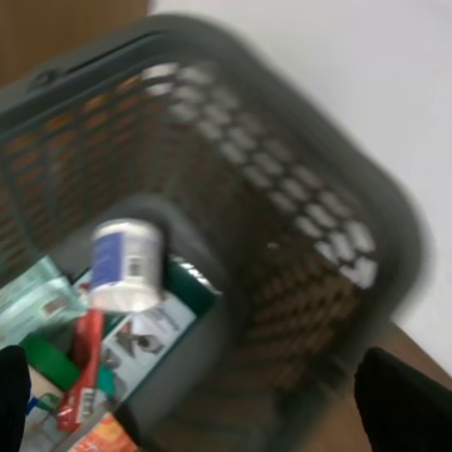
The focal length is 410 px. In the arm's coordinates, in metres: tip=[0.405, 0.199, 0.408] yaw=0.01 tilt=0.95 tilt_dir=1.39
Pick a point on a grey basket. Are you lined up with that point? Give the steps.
Grey basket: pixel (152, 127)
Going straight down, the gripper lands at: (96, 417)
Offset right in the image ≈ 0.023 m
Offset up in the image ≈ 0.281 m
Image right, in the arm's axes = (cos(yaw), sin(yaw)) = (cos(0.01), sin(0.01)) = (1.000, 0.010)
Image up, in the arm's axes = (-sin(yaw), cos(yaw)) = (-0.010, 1.000)
Move = offset right × image right + offset up × image up = 0.023 × (1.000, 0.010) + 0.281 × (-0.010, 1.000) = (0.020, 0.281) m
Target = tip + move = (0.405, 0.199) + (0.020, 0.281) = (0.425, 0.480) m
Distance to move = √(0.020² + 0.281²) = 0.282 m
Lined up (within 0.02 m)? 0.282 ≥ 0.02, so no
